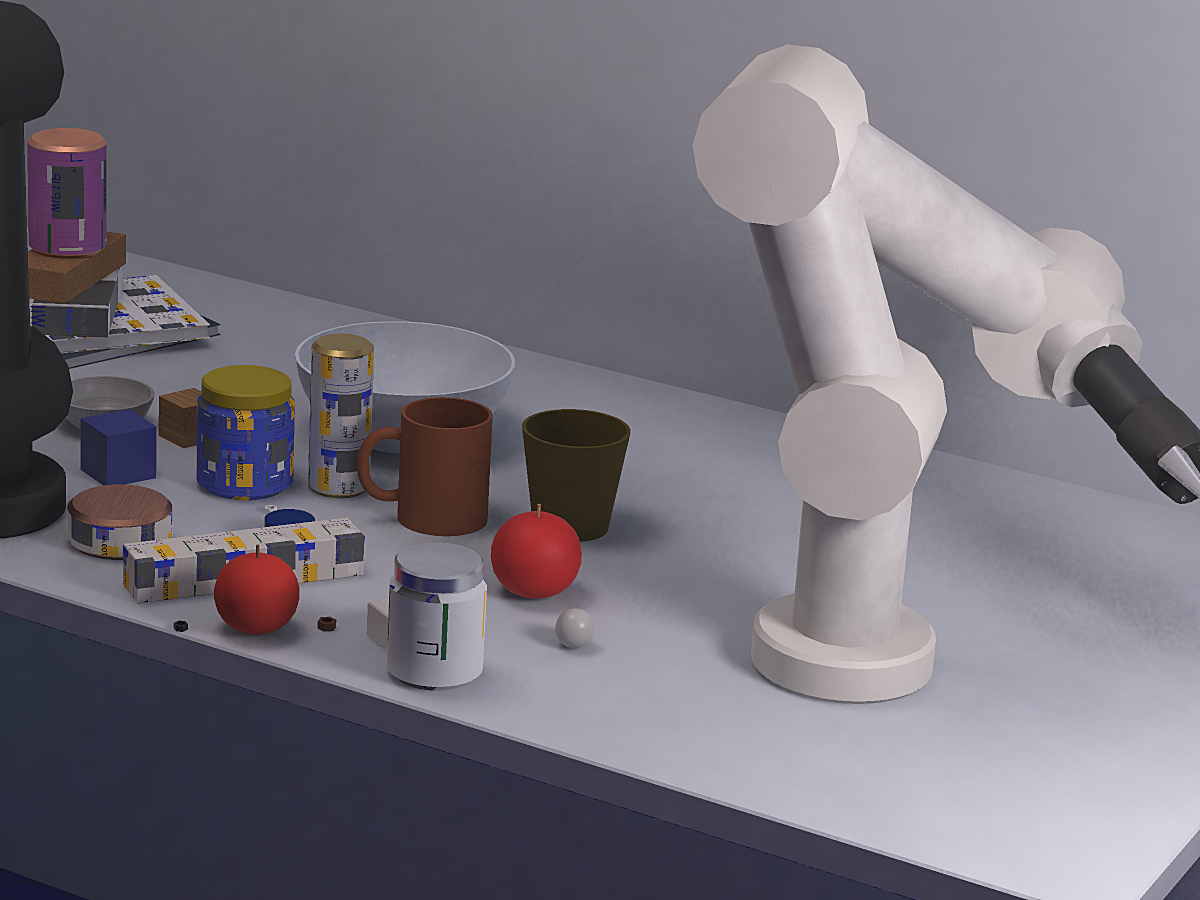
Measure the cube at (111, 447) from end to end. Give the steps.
Real size ≈ 6.4 cm
Endpoints: (81, 447), (155, 447)
Size in pixels = 155 - 81 = 74 px
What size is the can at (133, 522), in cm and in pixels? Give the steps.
Real size ≈ 8.3 cm
Endpoints: (67, 522), (171, 522)
Size in pixels = 171 - 67 = 104 px
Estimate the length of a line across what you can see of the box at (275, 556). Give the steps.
Real size ≈ 19.5 cm
Endpoints: (123, 574), (364, 546)
Size in pixels = √((364 - 123)² + (574 - 546)²) = 243 px
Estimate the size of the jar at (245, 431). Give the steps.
Real size ≈ 11.6 cm
Endpoints: (244, 499), (246, 365)
Size in pixels = √((246 - 244)² + (499 - 365)²) = 134 px
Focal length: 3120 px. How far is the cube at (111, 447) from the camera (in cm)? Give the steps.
Distance = focal length · real size / size in pixels = 3120 · 6.4 / 74 = 269.8 cm
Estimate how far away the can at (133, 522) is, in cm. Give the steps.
Distance = focal length · real size / size in pixels = 3120 · 8.3 / 104 = 249.0 cm
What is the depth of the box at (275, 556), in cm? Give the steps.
Distance = focal length · real size / size in pixels = 3120 · 19.5 / 243 = 250.4 cm
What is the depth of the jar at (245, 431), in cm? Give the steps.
Distance = focal length · real size / size in pixels = 3120 · 11.6 / 134 = 270.1 cm
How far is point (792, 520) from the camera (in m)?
2.688
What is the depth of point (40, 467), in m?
2.608
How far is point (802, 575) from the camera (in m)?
2.372
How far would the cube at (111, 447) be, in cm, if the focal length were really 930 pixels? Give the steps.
Distance = focal length · real size / size in pixels = 930 · 6.4 / 74 = 80.4 cm
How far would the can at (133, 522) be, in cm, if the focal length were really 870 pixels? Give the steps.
Distance = focal length · real size / size in pixels = 870 · 8.3 / 104 = 69.4 cm
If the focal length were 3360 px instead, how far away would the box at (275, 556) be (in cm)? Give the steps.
Distance = focal length · real size / size in pixels = 3360 · 19.5 / 243 = 269.6 cm
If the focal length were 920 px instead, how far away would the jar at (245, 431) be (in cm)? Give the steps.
Distance = focal length · real size / size in pixels = 920 · 11.6 / 134 = 79.6 cm
